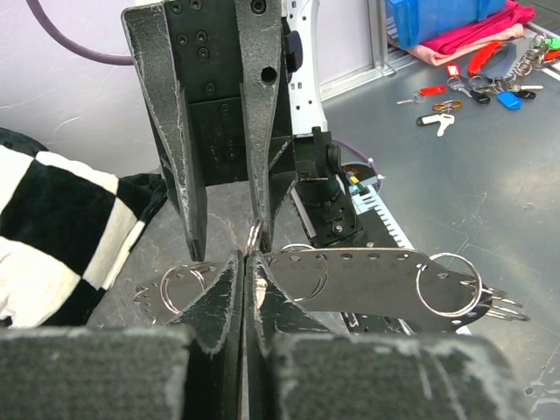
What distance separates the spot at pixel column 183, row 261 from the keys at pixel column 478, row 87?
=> approximately 62 centimeters
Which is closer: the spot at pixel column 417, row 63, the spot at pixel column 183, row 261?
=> the spot at pixel column 183, row 261
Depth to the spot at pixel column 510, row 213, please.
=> approximately 55 centimeters
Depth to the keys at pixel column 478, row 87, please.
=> approximately 72 centimeters
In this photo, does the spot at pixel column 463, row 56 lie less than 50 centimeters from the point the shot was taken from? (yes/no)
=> no
